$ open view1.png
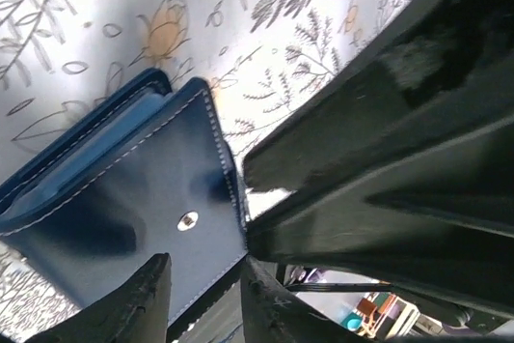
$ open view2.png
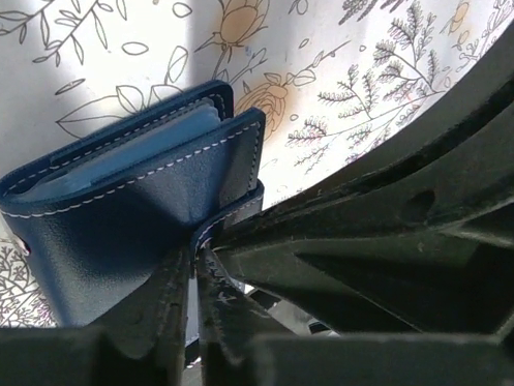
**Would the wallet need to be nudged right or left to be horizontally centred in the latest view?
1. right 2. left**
1. right

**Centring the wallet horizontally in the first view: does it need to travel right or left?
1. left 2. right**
2. right

